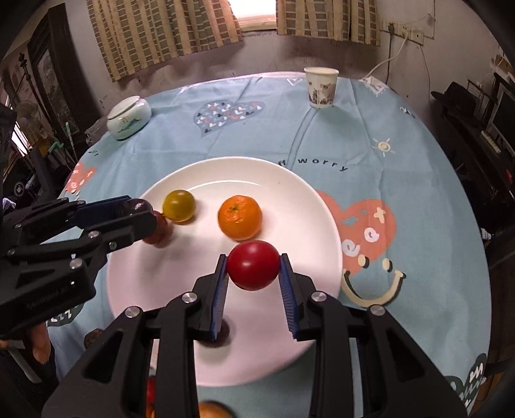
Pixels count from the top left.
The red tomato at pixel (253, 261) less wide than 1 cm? no
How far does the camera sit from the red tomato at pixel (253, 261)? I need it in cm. 10.5 cm from the camera.
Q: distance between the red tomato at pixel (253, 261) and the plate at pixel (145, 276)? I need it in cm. Roughly 16.8 cm in a straight line.
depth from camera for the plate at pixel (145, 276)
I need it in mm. Roughly 200 mm.
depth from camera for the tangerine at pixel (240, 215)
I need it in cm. The tangerine at pixel (240, 215) sits about 18.7 cm away.
